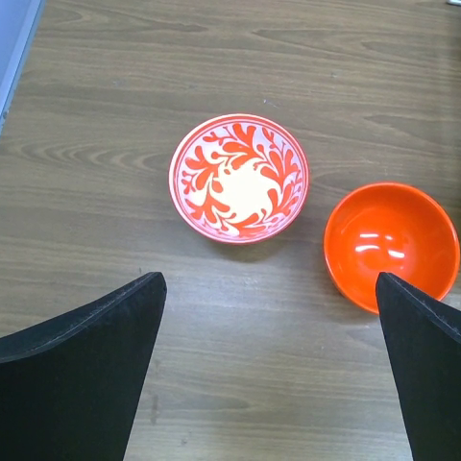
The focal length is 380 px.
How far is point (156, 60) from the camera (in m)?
0.40
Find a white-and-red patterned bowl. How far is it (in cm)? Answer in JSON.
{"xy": [239, 179], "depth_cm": 35.2}
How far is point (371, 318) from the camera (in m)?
0.34
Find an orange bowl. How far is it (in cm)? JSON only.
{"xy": [391, 245], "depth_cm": 33.3}
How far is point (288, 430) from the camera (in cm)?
31.4
